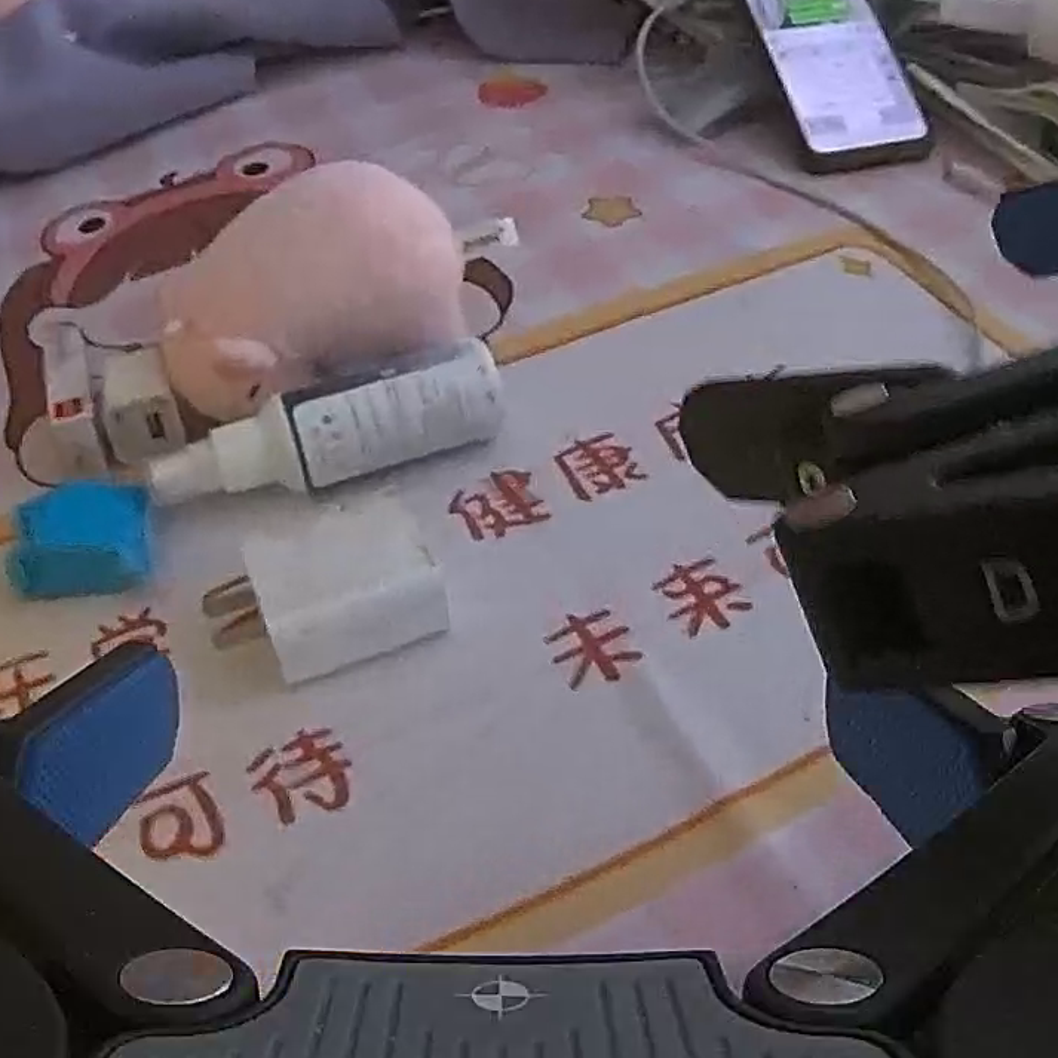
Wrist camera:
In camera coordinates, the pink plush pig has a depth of 35.7 cm.
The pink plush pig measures 6.3 cm across.
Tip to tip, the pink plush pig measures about 10.4 cm.
